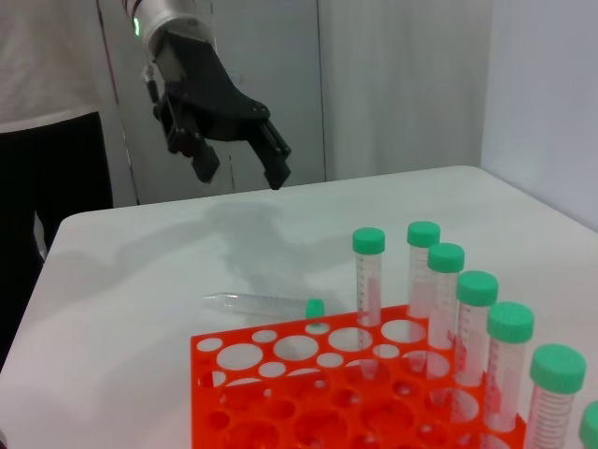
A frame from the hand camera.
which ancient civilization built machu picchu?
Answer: the inca
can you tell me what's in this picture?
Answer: a robot arm with a black gripper reaches over a white table where clear tubes with green caps stand in a red rack and one more tube lies on its side.
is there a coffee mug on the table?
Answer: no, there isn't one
The point at [525, 24] or the test tube at [261, 304]: which one is nearer the camera?
Answer: the test tube at [261, 304]
Find the distance between the point at [487, 412] and the camera. (in cm)
Answer: 31.9cm
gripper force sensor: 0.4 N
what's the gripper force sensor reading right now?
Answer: 0.4 N
Tell me the distance from the camera to the point at [459, 358]. (in cm)
Answer: 34.5cm
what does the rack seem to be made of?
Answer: plastic, by the look of it
